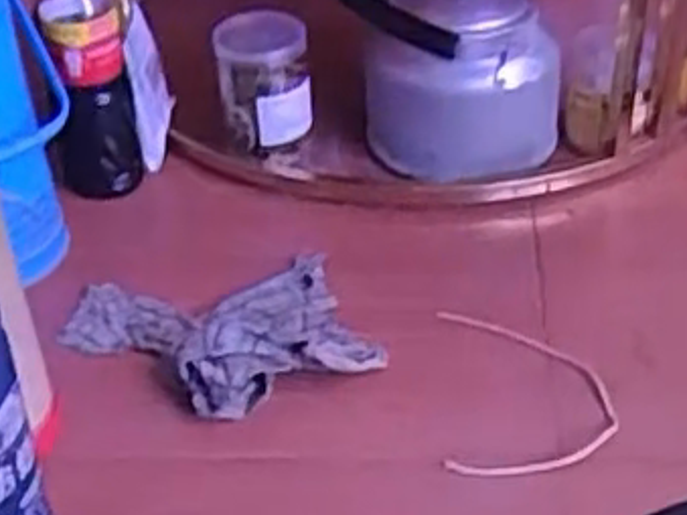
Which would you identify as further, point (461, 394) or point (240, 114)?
point (240, 114)

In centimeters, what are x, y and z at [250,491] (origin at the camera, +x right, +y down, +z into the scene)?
(-7.4, 18.7, 99.8)

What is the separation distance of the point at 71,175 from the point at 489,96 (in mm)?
429

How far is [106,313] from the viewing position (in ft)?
3.762

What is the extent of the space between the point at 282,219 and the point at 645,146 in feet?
1.267

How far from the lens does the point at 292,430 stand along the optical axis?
1019mm

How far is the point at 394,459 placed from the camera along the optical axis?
1.003 meters

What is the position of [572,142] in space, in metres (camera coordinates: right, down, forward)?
(0.250, -0.125, 1.340)

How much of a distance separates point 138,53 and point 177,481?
1.495ft

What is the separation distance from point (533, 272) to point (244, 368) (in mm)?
298

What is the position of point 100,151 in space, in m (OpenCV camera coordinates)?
(-0.235, -0.103, 1.212)

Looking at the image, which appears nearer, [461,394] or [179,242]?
[461,394]

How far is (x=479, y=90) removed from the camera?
3.961 ft

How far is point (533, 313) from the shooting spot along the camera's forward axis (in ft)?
3.686

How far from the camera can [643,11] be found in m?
1.225

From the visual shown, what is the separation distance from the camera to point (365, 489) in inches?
38.94

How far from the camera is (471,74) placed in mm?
1194

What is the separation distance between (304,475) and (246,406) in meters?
0.082

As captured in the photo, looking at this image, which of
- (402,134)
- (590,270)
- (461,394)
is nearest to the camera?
(461,394)

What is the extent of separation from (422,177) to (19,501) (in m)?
0.604

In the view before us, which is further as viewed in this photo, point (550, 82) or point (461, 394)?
point (550, 82)

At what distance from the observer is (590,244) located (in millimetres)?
1196

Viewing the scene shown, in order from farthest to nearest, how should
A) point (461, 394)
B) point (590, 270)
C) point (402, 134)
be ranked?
point (402, 134) → point (590, 270) → point (461, 394)
